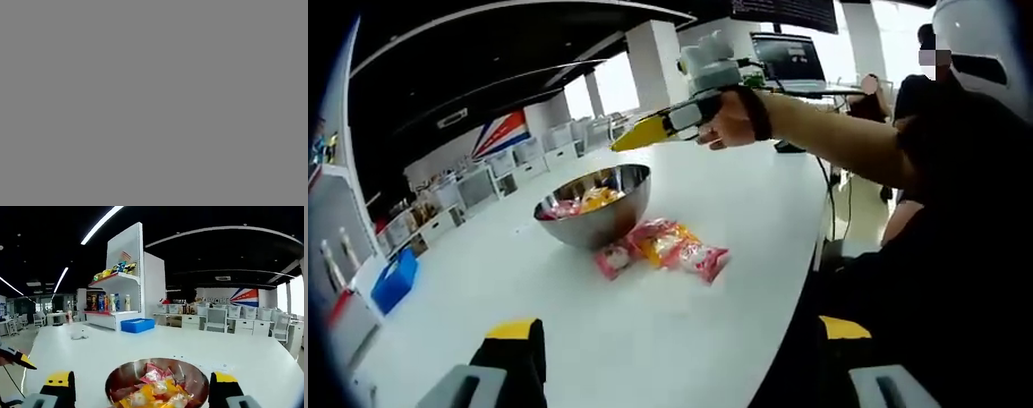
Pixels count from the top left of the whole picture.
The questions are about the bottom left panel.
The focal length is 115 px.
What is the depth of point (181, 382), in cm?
22.0
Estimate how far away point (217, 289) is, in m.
6.647
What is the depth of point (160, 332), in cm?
93.8
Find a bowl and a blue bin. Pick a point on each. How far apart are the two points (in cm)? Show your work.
Bowl: pixel (157, 390), depth ≈ 18.9 cm
Blue bin: pixel (138, 325), depth ≈ 93.6 cm
Difference across the image ≈ 9.7 cm
Depth difference = 93.6 - 18.9 = 74.7 cm
Distance = √(difference across the image² + depth difference²) = √(9.7² + 74.7²) = 75.3 cm
